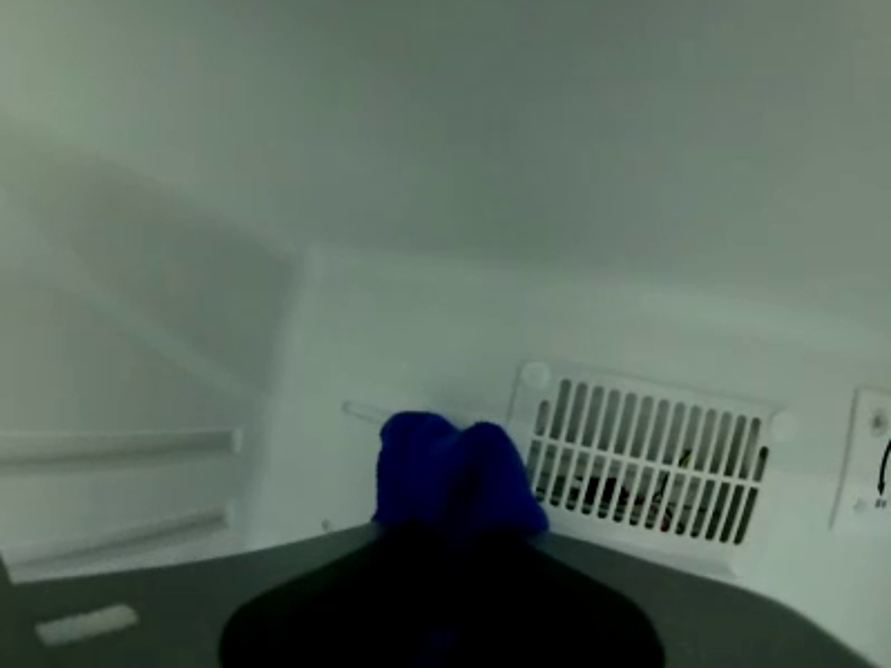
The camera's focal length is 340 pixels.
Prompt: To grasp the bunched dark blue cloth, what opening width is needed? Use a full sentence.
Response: The span of the bunched dark blue cloth from edge to edge is 37 millimeters.

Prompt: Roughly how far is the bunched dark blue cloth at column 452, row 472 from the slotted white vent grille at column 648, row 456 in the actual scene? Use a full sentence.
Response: As the crow flies, the bunched dark blue cloth to the slotted white vent grille is 69 millimeters.

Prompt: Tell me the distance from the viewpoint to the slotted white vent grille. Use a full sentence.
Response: As far as I can tell, the slotted white vent grille is 107 millimeters from the camera.

